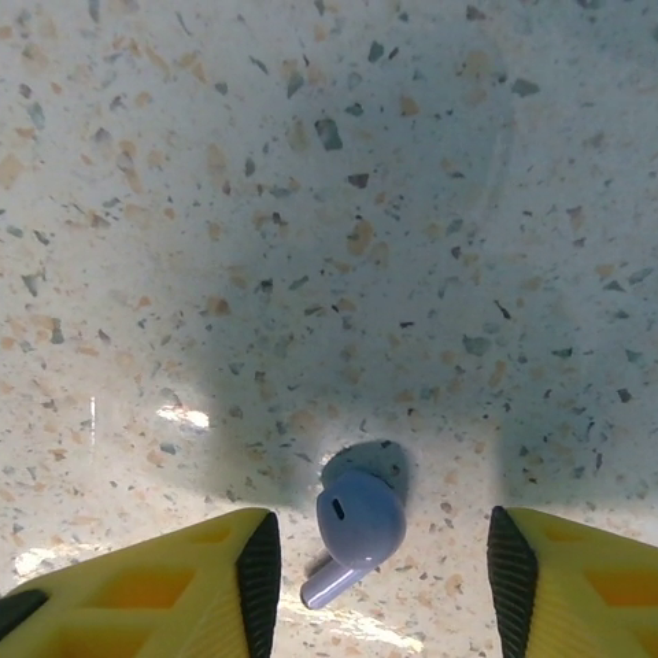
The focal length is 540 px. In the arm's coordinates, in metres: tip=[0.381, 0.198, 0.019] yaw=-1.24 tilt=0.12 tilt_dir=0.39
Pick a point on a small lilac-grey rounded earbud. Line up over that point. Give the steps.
Small lilac-grey rounded earbud: at (361, 513)
Where the gripper would land: (384, 533)
Offset right in the image ≈ -0.004 m
Offset up in the image ≈ 0.004 m
Image right, in the arm's axes = (cos(yaw), sin(yaw)) = (cos(-1.24), sin(-1.24)) = (0.325, -0.946)
Image up, in the arm's axes = (-sin(yaw), cos(yaw)) = (0.946, 0.325)
Move = offset right × image right + offset up × image up = -0.004 × (0.325, -0.946) + 0.004 × (0.946, 0.325) = (0.002, 0.005) m
New position = tip + move = (0.381, 0.198) + (0.002, 0.005) = (0.383, 0.203) m
Distance to move = √(0.002² + 0.005²) = 0.005 m
Lined up before the move (within 0.02 m)? 0.005 < 0.02, so yes
